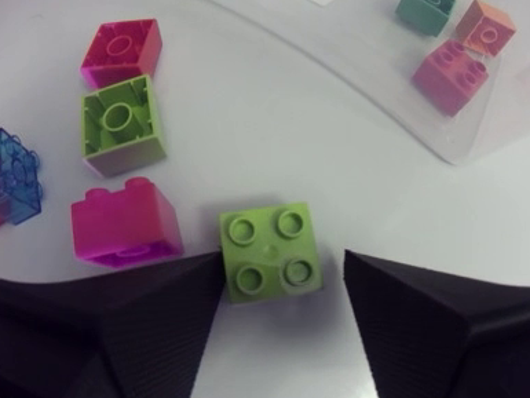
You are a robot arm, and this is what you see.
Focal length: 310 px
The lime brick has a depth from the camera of 4in.
